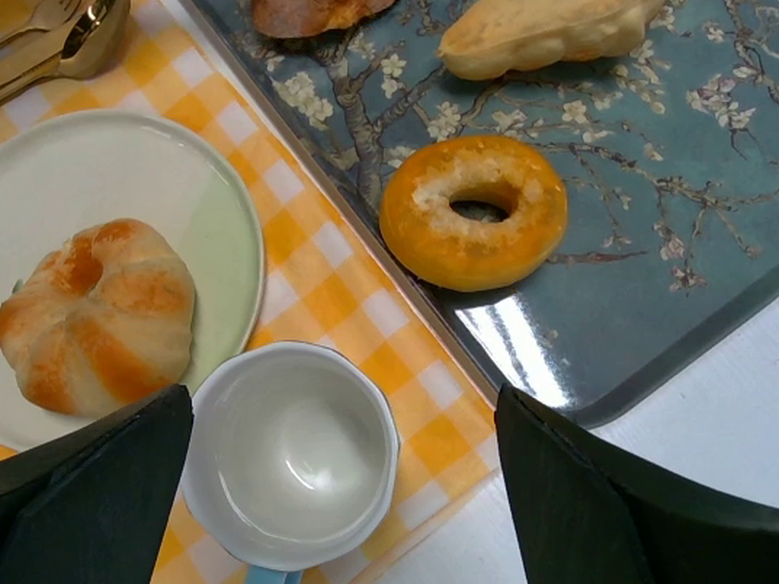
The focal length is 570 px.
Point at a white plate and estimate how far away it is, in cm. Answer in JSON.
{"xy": [93, 167], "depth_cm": 35.0}
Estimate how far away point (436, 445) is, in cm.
30.1
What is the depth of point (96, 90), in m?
0.363
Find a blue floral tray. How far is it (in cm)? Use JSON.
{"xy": [688, 146], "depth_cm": 32.8}
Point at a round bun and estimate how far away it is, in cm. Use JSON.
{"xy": [93, 334], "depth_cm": 27.4}
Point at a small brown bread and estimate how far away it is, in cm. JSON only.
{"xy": [323, 5], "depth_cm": 34.7}
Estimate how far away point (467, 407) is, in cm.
30.4
